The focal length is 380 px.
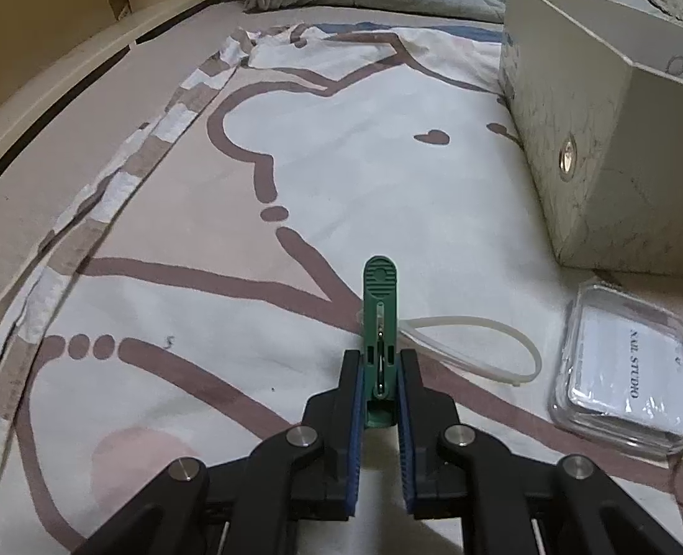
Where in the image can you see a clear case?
(626, 378)

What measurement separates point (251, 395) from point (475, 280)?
11.3 cm

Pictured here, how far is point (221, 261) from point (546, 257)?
0.541ft

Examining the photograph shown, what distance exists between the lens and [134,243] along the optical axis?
176 mm

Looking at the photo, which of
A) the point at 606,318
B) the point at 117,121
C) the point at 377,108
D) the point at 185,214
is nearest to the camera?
the point at 606,318

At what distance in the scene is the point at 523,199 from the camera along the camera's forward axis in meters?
0.210

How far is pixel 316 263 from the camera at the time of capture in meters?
0.178

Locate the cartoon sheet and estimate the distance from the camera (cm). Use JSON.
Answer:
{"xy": [144, 189], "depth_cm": 20.0}

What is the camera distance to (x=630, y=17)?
23.1 centimetres

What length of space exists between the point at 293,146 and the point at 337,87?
10.8 centimetres

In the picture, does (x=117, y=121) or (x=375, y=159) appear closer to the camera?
(x=375, y=159)

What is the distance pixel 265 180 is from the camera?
0.702 feet

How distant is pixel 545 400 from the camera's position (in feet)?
0.436

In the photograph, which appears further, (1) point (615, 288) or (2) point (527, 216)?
(2) point (527, 216)

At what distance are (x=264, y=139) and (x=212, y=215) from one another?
0.264 feet

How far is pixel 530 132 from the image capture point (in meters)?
0.227

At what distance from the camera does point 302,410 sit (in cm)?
13.4

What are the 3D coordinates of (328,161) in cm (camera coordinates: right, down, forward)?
(-0.9, -7.2, 23.0)

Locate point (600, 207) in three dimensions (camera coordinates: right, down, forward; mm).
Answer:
(120, -32, 145)
